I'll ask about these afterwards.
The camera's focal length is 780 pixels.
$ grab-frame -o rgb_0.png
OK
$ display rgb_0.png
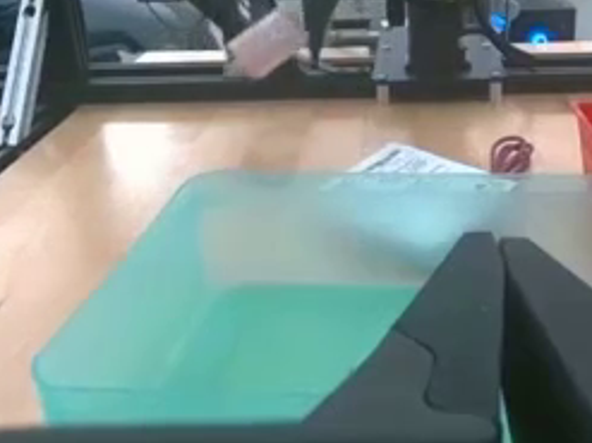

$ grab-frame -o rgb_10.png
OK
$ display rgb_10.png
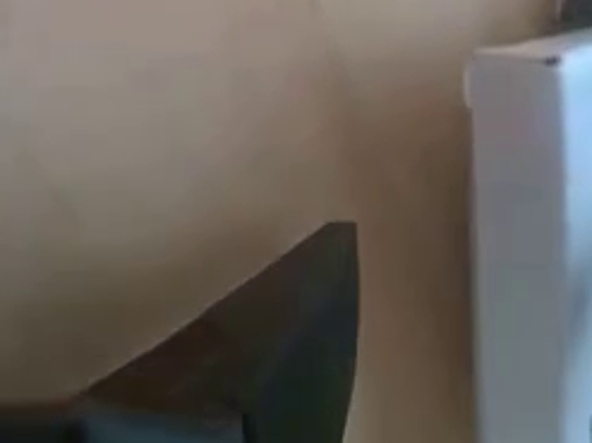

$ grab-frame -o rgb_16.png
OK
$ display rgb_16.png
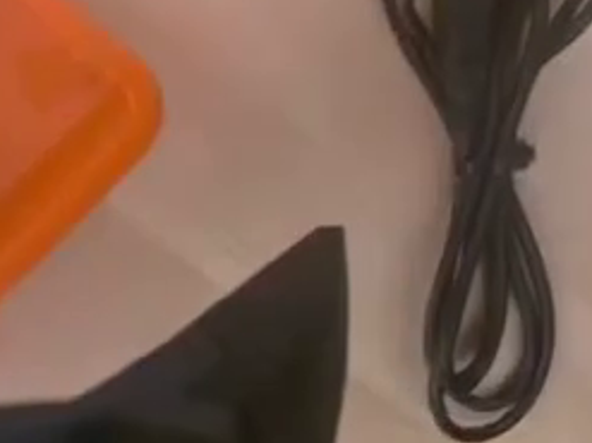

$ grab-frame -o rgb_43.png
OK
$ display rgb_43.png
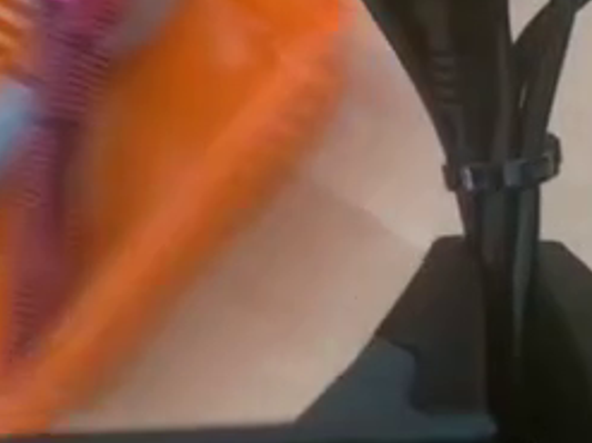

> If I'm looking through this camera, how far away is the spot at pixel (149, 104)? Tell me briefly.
The depth of the spot at pixel (149, 104) is 0.236 m.
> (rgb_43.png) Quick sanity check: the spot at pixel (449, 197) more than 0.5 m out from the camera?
no
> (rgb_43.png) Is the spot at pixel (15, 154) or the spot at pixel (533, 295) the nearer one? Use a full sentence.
Of the spot at pixel (15, 154) and the spot at pixel (533, 295), the lower depth value goes to the spot at pixel (533, 295).
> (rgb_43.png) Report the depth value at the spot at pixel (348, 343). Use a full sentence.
The spot at pixel (348, 343) has a depth from the camera of 0.211 m.
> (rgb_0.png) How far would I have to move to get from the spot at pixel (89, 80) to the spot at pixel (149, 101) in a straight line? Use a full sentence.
The 3D distance between the spot at pixel (89, 80) and the spot at pixel (149, 101) comes to 0.063 m.
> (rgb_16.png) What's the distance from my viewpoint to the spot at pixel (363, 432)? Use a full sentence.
The spot at pixel (363, 432) appears at a camera distance of 0.194 m.
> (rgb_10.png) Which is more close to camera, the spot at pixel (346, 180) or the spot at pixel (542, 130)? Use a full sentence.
In the depth comparison of the spot at pixel (346, 180) and the spot at pixel (542, 130), the closer one is the spot at pixel (542, 130).
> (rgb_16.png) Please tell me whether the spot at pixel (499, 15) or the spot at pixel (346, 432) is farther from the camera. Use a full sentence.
Checking the spot at pixel (499, 15) against the spot at pixel (346, 432), the farther from the camera turns out to be the spot at pixel (346, 432).
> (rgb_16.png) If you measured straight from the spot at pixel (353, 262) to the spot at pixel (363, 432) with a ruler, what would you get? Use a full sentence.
The segment joining the spot at pixel (353, 262) and the spot at pixel (363, 432) has a length of 0.043 m.
